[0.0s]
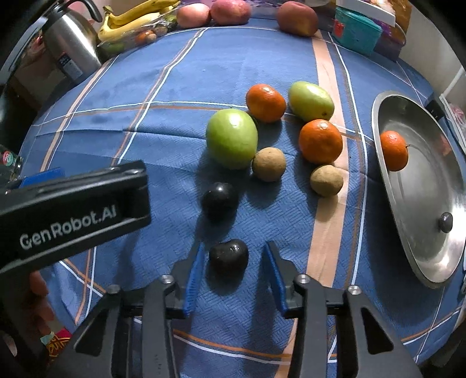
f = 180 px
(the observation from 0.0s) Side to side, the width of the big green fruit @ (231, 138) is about 37 mm.
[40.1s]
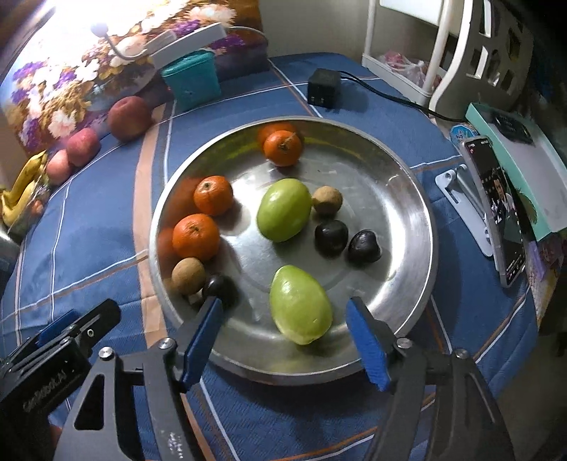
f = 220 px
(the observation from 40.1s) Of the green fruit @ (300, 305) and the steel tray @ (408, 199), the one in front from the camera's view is the green fruit.
